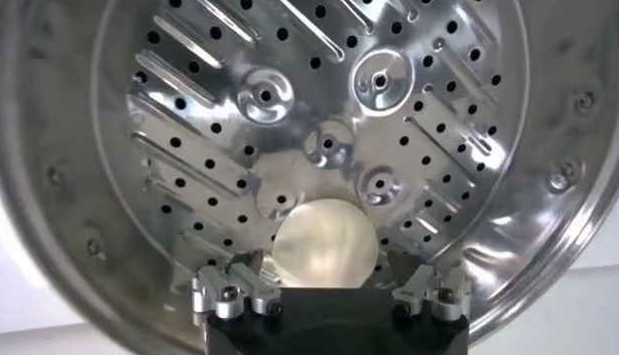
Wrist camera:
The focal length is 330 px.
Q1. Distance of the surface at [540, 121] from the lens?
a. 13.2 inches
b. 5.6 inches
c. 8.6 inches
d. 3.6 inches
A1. c

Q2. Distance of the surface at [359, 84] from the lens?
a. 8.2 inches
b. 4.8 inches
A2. a

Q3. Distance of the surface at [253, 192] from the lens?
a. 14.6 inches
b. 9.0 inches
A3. b

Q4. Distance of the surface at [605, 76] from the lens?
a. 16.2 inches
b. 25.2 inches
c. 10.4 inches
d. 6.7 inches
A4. d

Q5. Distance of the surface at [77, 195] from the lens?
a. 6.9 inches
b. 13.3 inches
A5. a

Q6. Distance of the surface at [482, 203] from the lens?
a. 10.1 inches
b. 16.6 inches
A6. a

